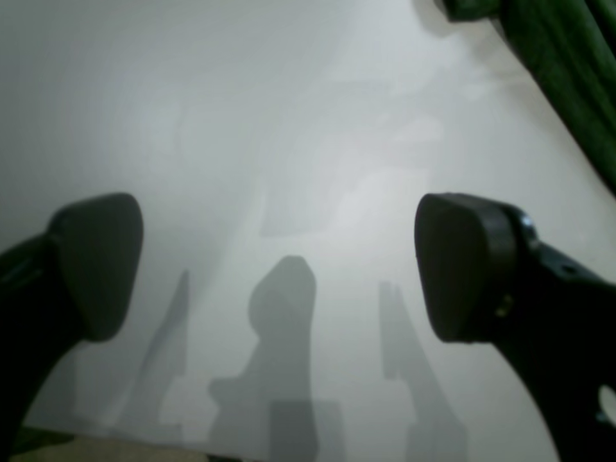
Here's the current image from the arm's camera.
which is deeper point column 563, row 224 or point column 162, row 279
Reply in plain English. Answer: Point column 563, row 224 is the more distant one.
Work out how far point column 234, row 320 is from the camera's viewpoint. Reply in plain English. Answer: 170 mm.
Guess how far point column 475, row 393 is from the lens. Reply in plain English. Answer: Around 184 mm.
